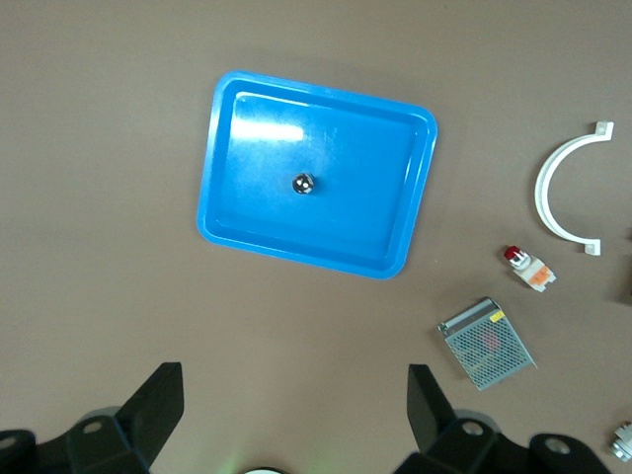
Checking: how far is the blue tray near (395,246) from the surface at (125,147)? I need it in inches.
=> Straight line: 18.2 inches.
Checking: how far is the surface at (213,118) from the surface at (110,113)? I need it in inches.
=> Straight line: 7.1 inches.
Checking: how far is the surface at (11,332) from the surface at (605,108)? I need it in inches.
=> Straight line: 41.9 inches.
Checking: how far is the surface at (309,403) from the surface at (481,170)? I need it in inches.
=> Straight line: 19.4 inches.
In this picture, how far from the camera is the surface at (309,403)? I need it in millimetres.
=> 686 millimetres or so.
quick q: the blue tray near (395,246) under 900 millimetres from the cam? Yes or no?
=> yes
